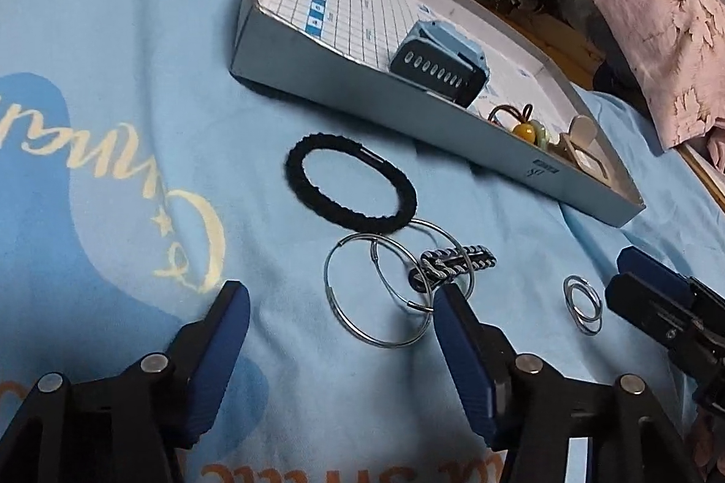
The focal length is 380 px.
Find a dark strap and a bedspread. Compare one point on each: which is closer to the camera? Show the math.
Dark strap: pixel (304, 189), depth ≈ 14.0 cm
Bedspread: pixel (70, 169), depth ≈ 9.0 cm
Compare the depths: 9.0 < 14.0
Closer: bedspread
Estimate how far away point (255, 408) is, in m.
0.080
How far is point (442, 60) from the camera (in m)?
0.148
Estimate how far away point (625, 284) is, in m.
0.129
